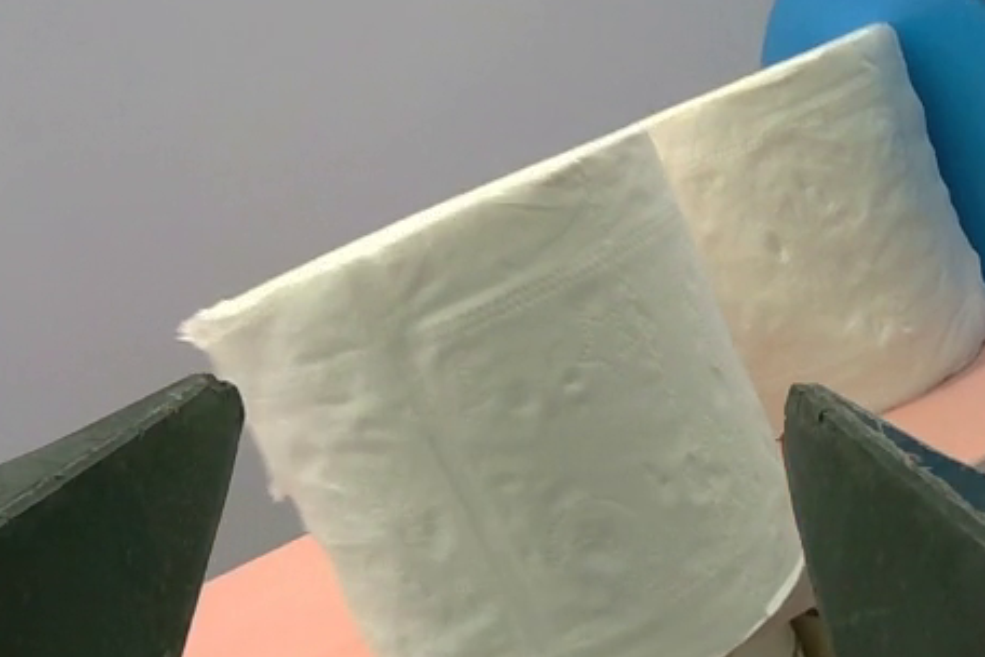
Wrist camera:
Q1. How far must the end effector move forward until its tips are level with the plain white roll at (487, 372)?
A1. 1.5 centimetres

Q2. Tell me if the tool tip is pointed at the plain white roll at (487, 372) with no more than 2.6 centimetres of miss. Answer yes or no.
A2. Yes

